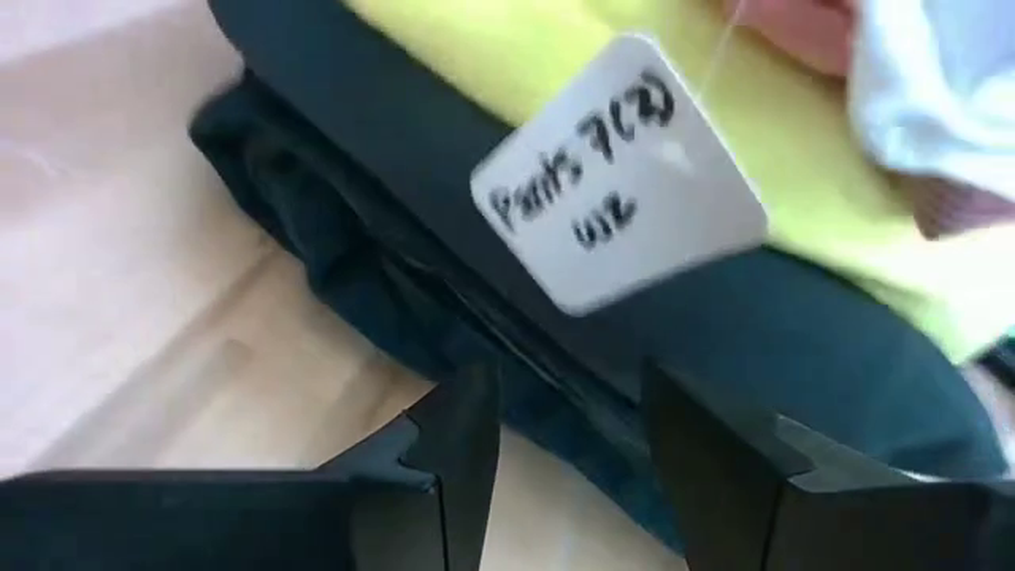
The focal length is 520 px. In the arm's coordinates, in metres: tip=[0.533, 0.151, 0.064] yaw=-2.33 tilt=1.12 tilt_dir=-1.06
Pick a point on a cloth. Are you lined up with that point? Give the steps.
Cloth: at (343, 172)
Going straight down, the gripper lands at: (450, 462)
Error right in the image ≈ -0.055 m
Error up in the image ≈ 0.052 m
Image right, in the arm's axes = (cos(yaw), sin(yaw)) = (cos(-2.33), sin(-2.33)) = (-0.688, -0.725)
Image up, in the arm's axes = (-sin(yaw), cos(yaw)) = (0.725, -0.688)
Move = error right · image right + error up · image up = -0.055 · (-0.688, -0.725) + 0.052 · (0.725, -0.688) = (0.076, 0.004) m
New position = tip + move = (0.533, 0.151) + (0.076, 0.004) = (0.609, 0.155) m
Length of the move = √(0.076² + 0.004²) = 0.076 m
Lined up (within 0.02 m)? 0.076 ≥ 0.02, so no
